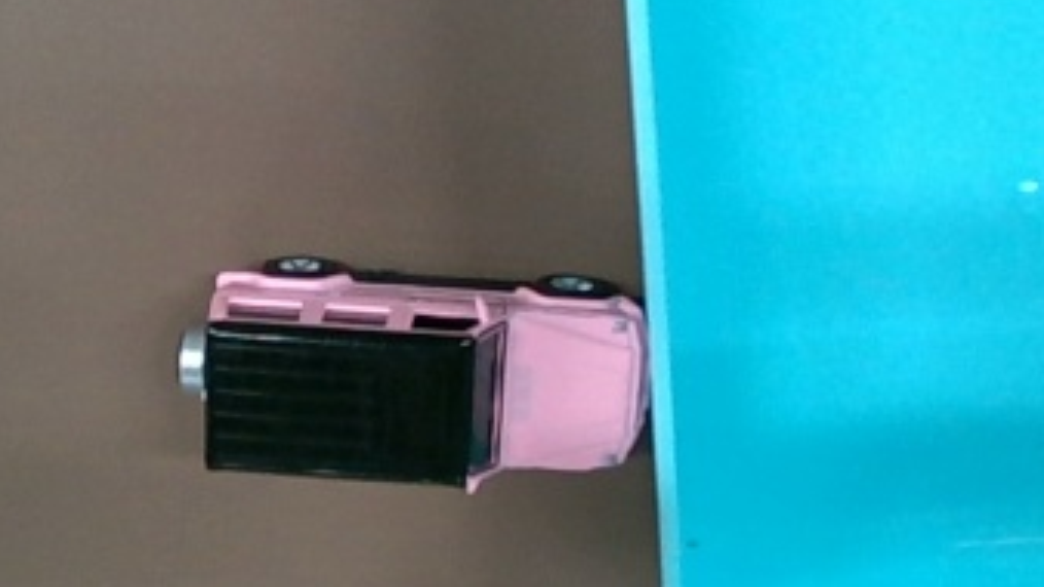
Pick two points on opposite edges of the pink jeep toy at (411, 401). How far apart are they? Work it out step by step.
True size ≈ 5.2 cm
Edge pixels: (406, 478), (420, 275)
Size in the image = √((420 - 406)² + (478 - 275)²) = 203 px
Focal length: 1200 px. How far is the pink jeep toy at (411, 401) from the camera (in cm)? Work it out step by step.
Depth = focal length · true size / size in the image = 1200 · 5.2 / 203 = 30.7 cm
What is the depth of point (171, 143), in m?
0.313
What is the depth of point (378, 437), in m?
0.300
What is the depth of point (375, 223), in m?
0.315
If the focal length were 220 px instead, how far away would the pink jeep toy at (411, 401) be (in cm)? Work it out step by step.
Depth = focal length · true size / size in the image = 220 · 5.2 / 203 = 5.6 cm
